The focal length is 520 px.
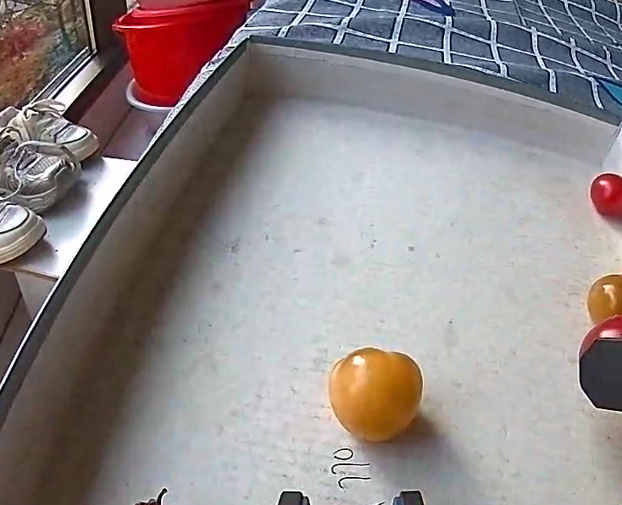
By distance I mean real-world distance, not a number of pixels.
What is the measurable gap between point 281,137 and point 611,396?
18.7 centimetres

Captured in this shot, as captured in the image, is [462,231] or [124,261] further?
[462,231]

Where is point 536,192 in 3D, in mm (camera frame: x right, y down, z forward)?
(106, -32, 235)

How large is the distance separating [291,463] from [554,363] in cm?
9.6

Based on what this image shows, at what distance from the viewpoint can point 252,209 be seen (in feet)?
0.685

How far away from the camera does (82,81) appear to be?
116.8cm

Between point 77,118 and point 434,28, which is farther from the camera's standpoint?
point 77,118

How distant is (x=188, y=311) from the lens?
0.169 m

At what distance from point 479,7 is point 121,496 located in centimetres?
53.4

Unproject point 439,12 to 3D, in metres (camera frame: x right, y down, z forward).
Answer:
(0.112, -0.230, 0.445)

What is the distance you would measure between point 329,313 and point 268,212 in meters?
0.056

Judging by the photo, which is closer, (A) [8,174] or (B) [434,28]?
(B) [434,28]

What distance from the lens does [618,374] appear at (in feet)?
0.368

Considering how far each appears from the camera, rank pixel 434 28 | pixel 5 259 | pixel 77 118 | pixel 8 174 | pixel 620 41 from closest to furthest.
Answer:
1. pixel 434 28
2. pixel 620 41
3. pixel 5 259
4. pixel 8 174
5. pixel 77 118

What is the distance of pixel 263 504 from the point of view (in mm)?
122

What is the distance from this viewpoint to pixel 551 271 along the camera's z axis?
19.4 cm

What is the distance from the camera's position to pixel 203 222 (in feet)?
0.664

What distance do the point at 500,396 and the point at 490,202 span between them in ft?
0.337

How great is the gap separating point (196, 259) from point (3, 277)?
78.5 centimetres

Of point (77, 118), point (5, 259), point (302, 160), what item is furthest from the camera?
point (77, 118)

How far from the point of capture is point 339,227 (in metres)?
0.203

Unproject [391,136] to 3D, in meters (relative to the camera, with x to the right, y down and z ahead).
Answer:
(0.039, -0.059, 0.257)

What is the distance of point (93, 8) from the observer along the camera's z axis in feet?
3.952
